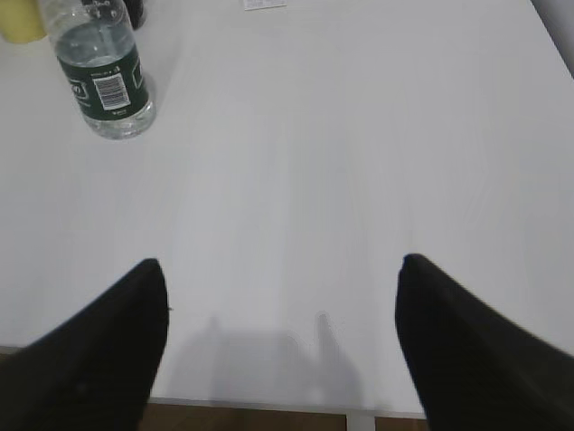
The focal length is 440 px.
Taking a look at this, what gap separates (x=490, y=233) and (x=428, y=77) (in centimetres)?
17.1

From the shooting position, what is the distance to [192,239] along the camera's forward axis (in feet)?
1.052

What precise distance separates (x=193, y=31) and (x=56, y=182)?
0.701 feet

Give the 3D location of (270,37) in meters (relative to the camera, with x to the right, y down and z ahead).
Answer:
(-0.017, -0.182, 0.450)

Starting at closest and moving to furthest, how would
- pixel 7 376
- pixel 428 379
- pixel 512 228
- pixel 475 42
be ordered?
pixel 7 376, pixel 428 379, pixel 512 228, pixel 475 42

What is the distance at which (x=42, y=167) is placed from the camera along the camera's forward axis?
0.353m

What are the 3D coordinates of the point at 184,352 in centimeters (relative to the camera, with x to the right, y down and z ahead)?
(-6.3, 8.4, 27.8)

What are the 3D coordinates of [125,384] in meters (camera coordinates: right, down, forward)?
(-0.033, 0.035, 0.094)

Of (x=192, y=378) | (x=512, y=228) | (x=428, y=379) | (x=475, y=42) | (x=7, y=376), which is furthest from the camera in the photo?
(x=475, y=42)

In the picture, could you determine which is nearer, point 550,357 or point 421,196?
point 550,357

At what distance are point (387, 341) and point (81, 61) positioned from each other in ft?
0.927

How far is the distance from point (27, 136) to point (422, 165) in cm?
32.8

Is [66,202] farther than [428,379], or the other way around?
[66,202]

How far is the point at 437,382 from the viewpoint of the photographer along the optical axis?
0.319 ft

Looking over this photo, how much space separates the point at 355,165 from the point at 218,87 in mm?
151

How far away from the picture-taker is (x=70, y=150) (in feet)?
1.192

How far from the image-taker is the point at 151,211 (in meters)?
0.333

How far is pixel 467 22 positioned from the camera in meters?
0.470

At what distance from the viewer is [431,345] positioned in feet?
0.324

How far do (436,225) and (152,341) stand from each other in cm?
26.6

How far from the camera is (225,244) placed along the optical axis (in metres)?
0.319

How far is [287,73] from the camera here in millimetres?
420

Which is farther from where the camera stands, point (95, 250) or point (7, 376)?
point (95, 250)
